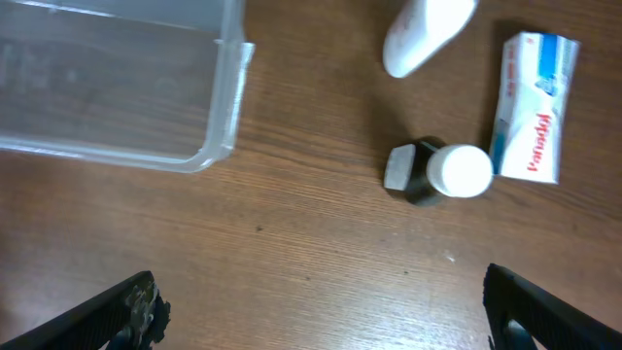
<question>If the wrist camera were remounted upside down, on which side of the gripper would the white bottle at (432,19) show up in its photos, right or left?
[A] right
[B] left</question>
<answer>B</answer>
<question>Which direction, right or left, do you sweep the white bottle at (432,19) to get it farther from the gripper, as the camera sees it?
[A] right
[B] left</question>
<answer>A</answer>
